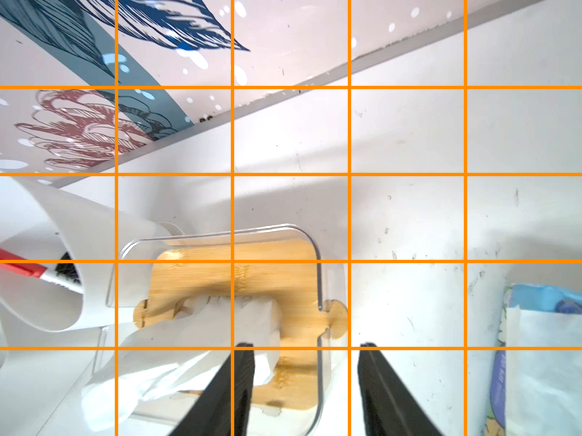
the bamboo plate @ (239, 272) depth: 20.4 cm
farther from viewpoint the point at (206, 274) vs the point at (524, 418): The point at (206, 274)
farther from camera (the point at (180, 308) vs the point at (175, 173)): The point at (175, 173)
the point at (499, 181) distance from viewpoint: 22.0 cm
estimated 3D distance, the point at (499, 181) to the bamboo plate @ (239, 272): 24.9 cm
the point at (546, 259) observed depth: 19.3 cm
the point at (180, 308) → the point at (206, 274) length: 4.0 cm
